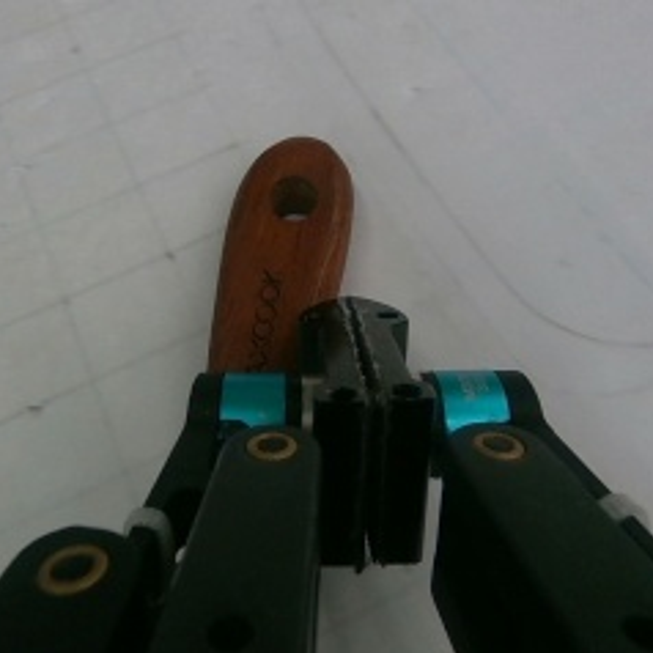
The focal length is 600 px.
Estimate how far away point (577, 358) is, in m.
0.112
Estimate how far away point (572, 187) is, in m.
0.127
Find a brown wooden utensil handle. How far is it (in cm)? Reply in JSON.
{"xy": [286, 237], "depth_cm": 9.8}
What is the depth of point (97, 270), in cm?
12.5
